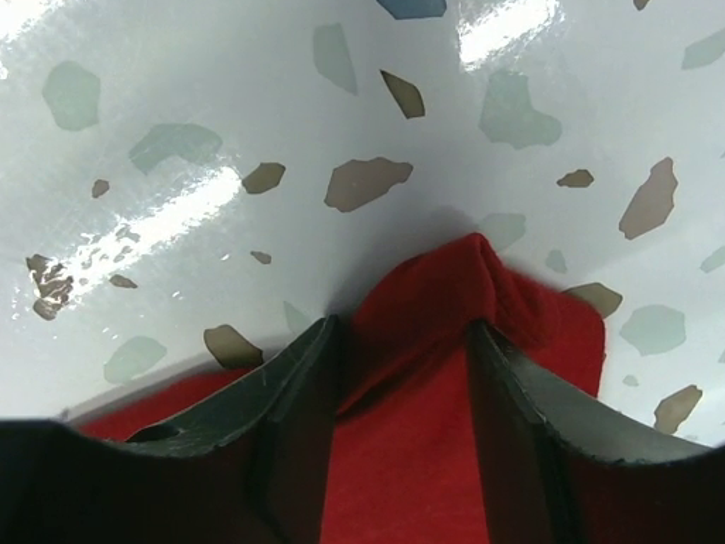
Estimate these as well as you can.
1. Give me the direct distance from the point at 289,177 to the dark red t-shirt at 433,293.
46 millimetres
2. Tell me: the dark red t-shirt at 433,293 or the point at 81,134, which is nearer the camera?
the point at 81,134
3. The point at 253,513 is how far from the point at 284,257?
76 millimetres
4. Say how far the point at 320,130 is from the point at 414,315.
53 millimetres
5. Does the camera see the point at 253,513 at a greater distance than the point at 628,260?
no
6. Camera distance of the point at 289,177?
127 millimetres
